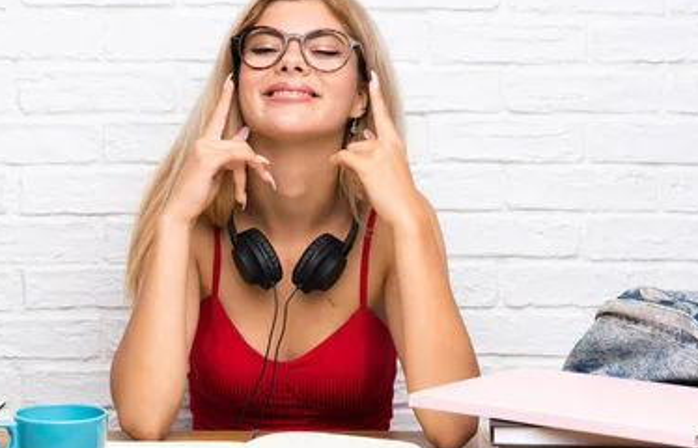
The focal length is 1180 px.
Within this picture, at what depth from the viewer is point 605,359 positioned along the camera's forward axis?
135 centimetres

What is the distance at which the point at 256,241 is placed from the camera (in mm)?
1791

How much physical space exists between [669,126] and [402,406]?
28.7 inches

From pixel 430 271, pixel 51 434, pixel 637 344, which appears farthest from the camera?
pixel 430 271

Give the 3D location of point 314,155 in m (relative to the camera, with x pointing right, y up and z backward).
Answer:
(-0.06, 0.11, -1.98)

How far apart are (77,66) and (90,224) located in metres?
0.29

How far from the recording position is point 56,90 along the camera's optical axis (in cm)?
213

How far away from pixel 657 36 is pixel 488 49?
0.32 metres

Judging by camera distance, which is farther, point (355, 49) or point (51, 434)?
point (355, 49)

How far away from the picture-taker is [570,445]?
44.3 inches

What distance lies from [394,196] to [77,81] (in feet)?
2.34

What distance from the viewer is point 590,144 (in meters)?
2.22

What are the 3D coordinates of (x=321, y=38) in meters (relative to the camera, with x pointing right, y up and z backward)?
(-0.04, 0.29, -1.87)

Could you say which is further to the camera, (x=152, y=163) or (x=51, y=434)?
(x=152, y=163)

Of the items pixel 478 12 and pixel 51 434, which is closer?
pixel 51 434

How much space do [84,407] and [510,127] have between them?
4.22ft

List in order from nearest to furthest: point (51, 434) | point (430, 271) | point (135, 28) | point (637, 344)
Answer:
point (51, 434) < point (637, 344) < point (430, 271) < point (135, 28)

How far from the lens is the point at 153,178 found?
2024 mm

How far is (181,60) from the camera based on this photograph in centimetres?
213

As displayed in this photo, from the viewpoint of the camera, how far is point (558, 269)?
223cm

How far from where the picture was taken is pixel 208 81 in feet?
6.62

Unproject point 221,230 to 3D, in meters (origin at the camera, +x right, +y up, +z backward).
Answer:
(-0.21, -0.01, -1.97)

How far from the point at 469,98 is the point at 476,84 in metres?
0.03
